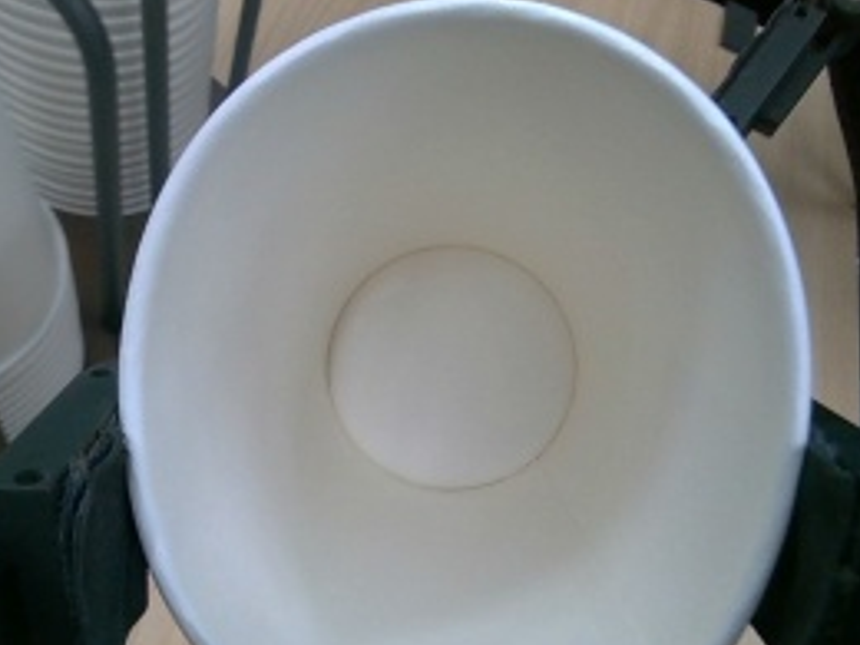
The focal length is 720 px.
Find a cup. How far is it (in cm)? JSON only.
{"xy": [454, 368], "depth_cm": 13.7}
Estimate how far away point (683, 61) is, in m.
0.399
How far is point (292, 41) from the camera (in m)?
0.330
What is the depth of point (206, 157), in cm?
8.0
